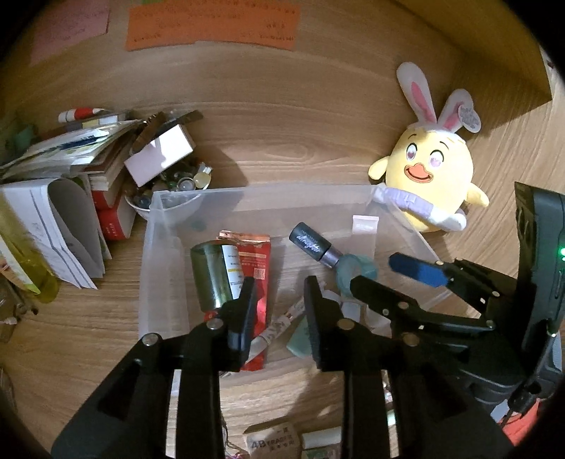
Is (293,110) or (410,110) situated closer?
(293,110)

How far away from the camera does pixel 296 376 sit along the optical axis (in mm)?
155

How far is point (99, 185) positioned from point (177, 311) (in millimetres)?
142

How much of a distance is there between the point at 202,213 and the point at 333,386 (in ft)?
0.673

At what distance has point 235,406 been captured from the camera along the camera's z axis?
127 millimetres

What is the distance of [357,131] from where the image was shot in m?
0.314

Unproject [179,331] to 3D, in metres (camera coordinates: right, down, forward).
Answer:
(-0.084, 0.084, 0.148)

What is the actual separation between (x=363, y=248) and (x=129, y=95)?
1.113 feet

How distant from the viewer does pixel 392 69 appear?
0.784 ft

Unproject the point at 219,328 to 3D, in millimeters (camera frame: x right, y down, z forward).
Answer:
(-25, 40, 77)

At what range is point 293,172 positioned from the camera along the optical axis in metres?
0.340

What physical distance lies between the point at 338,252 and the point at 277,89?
21.7 cm

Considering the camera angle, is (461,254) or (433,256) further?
(461,254)

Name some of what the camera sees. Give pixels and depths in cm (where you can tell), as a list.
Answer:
- clear plastic bin [161, 268]
- yellow chick plush [431, 180]: 25.2 cm
- pen [279, 327]: 16.7 cm
- red packet [256, 261]: 20.0 cm
- dark tube [313, 245]: 23.2 cm
- dark green bottle [212, 272]: 15.2 cm

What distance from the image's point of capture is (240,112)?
24.9 centimetres

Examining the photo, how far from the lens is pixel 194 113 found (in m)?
0.207

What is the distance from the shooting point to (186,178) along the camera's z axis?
0.724 ft

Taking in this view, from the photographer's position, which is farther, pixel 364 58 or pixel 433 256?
pixel 364 58
